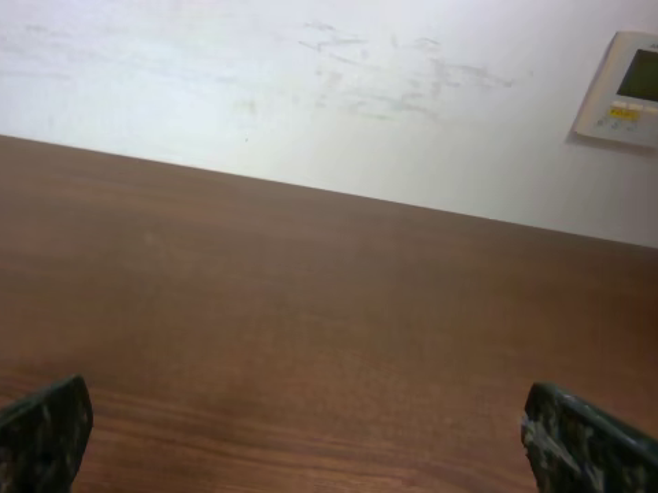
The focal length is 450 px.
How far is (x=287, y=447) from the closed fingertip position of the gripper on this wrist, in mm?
202

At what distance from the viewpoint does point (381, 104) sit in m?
0.568

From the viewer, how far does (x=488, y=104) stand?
567 millimetres

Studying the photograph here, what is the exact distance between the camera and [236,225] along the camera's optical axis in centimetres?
50.0

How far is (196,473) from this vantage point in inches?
9.79

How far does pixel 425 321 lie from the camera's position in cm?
41.3

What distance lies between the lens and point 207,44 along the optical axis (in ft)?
1.744

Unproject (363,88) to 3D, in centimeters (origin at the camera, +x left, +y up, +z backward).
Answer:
(-4.3, 19.8, -55.8)

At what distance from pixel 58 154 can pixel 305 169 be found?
0.330 m

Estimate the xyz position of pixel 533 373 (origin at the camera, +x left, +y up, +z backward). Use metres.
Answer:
(-0.172, -0.106, -0.380)

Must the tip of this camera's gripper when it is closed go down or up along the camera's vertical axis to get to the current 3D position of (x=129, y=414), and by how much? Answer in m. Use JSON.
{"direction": "down", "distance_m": 0.070}

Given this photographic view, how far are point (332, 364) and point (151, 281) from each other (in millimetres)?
175

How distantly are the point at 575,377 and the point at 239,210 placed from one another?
382 millimetres

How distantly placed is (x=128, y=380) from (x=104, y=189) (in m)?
0.299

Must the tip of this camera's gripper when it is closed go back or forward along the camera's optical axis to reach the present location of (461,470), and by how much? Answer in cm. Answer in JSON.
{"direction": "forward", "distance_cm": 19.1}

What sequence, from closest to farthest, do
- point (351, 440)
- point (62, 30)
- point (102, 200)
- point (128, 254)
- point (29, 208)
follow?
point (351, 440) < point (128, 254) < point (29, 208) < point (102, 200) < point (62, 30)

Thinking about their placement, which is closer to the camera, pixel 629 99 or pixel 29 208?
pixel 29 208

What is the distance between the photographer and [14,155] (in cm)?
54.6

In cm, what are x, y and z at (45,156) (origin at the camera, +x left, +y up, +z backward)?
(36.7, 11.7, -55.8)

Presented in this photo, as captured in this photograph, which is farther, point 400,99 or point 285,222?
point 400,99

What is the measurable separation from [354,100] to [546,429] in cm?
52.6

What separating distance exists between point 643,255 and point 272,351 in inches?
22.87

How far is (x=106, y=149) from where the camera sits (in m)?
0.600

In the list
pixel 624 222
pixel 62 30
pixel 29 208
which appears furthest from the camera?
pixel 624 222

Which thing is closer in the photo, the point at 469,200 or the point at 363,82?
the point at 363,82

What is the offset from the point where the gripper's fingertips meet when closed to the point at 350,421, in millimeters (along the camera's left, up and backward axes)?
(-18, -83, -206)

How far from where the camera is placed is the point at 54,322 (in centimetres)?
32.2
